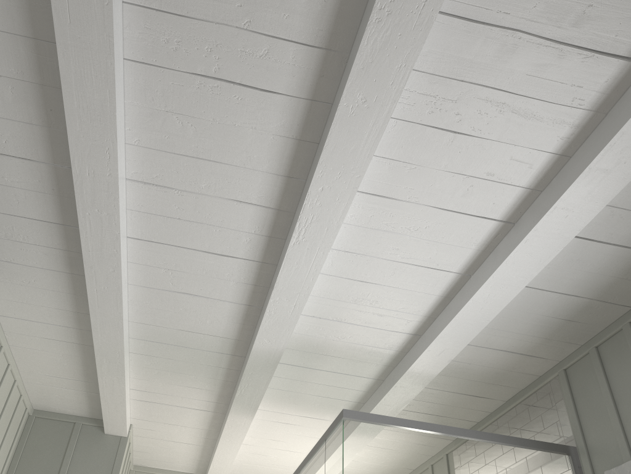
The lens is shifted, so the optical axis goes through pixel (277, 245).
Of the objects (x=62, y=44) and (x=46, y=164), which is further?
(x=46, y=164)

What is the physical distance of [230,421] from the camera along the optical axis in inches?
147

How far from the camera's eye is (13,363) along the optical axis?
11.4 ft

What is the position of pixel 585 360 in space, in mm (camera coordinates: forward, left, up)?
(2777, -1571, -586)

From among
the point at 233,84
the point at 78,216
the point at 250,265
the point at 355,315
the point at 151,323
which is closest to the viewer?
the point at 233,84

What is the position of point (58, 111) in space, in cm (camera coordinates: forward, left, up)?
(190, 76, 47)

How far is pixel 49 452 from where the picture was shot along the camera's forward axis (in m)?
3.98

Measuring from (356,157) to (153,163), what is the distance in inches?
30.2

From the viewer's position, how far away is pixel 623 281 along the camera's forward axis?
238 centimetres

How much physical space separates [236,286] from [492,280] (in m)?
1.16

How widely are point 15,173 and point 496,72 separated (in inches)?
70.7

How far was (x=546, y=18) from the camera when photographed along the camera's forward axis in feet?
4.99

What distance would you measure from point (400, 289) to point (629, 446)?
1.20m

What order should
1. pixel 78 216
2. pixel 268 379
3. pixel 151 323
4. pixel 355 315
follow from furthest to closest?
pixel 268 379, pixel 151 323, pixel 355 315, pixel 78 216

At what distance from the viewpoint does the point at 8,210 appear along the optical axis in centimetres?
234

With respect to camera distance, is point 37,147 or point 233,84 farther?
point 37,147

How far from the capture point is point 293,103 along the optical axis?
1.80m

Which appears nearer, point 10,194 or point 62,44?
point 62,44

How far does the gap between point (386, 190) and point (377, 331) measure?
1035 millimetres

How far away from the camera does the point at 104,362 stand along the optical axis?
10.5 feet

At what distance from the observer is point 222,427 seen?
13.2 feet

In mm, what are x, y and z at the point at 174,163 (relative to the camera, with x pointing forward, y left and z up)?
(2050, 386, 307)

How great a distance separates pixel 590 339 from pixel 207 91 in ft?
7.44
